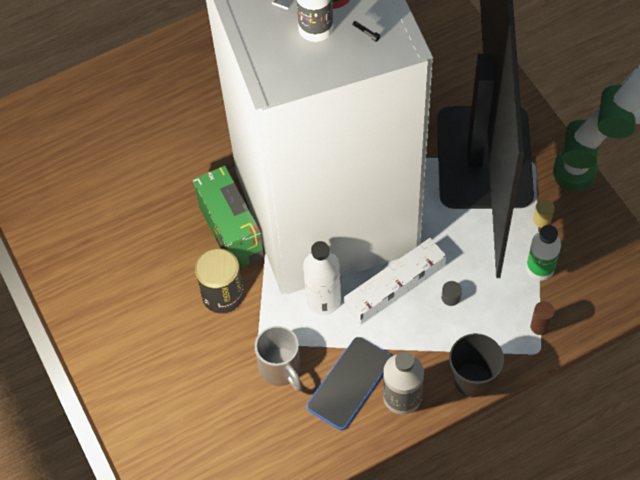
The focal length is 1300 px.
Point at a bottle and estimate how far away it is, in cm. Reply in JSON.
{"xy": [543, 253], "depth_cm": 219.6}
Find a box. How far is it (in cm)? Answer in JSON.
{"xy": [395, 281], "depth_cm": 224.0}
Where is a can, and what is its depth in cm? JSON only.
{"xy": [219, 281], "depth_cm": 217.4}
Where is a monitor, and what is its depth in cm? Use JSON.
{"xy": [502, 128], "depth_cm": 203.2}
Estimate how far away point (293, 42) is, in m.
1.838
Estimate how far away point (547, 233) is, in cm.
217.6
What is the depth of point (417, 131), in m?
1.964
